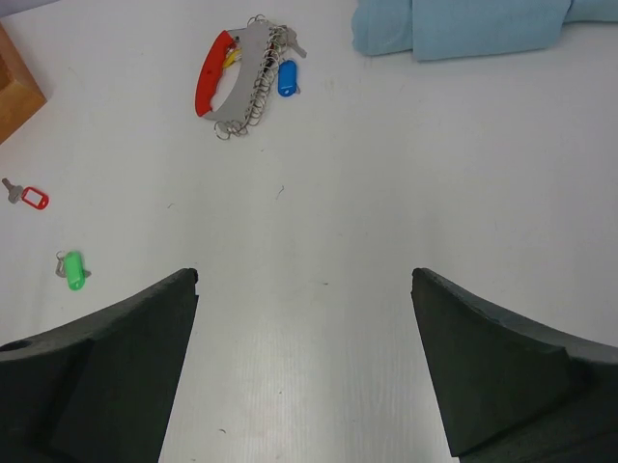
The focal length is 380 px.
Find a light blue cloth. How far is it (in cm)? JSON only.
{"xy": [442, 29], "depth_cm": 36.5}
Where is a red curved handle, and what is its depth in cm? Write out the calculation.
Pixel: (210, 72)
Edges: (197, 114), (227, 31)
Size in the image = sqrt((227 - 197)**2 + (114 - 31)**2) = 88 px
Actual size ~ 11.5 cm
Depth = focal length * actual size / size in the image = 380 * 11.5 / 88 = 49.7 cm
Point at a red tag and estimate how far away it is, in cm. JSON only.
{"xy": [33, 197], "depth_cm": 50.2}
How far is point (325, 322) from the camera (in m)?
0.352
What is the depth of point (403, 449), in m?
0.307
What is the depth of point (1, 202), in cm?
51.6
